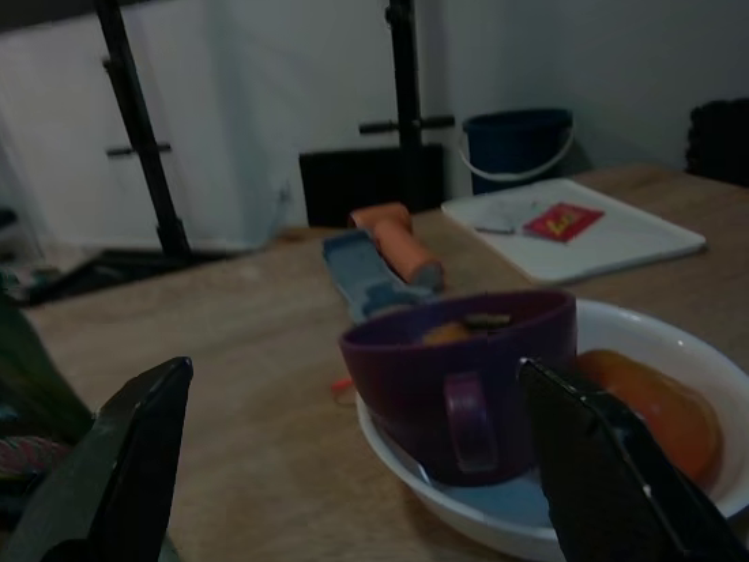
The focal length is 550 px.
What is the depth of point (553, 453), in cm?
9.2
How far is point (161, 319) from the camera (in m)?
0.48
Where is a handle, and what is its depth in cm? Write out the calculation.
Location: (466, 421)
Edge pixels: (462, 373), (478, 472)
Apparent size = √((478 − 462)² + (472 − 373)²) = 100 px
True size ≈ 3.3 cm
Depth = focal length × true size ÷ apparent size = 550 × 3.3 ÷ 100 = 18.1 cm
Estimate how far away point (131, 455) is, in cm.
7.4
